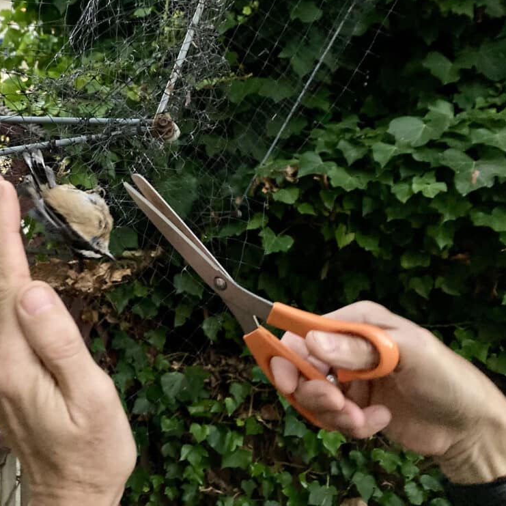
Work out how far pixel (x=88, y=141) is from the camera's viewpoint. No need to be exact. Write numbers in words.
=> thirty-nine centimetres
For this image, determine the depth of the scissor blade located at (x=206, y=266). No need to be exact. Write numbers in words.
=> forty-one centimetres
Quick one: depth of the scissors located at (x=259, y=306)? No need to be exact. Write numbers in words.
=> forty centimetres
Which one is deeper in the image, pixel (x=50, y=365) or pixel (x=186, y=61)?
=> pixel (x=186, y=61)
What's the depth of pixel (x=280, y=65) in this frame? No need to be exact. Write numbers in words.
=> sixty-one centimetres
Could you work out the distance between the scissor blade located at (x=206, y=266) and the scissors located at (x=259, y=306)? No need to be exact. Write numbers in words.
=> four centimetres
